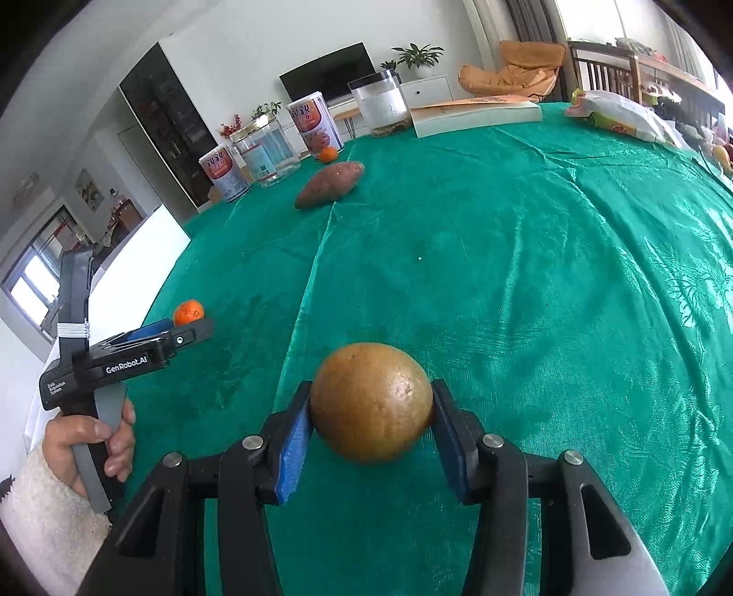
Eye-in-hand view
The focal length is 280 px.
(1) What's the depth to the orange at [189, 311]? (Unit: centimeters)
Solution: 23.0 cm
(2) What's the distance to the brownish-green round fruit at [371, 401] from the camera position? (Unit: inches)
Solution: 3.7 in
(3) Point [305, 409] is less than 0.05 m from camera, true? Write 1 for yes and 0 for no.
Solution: 0
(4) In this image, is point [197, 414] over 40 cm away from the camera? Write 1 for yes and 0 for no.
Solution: 0
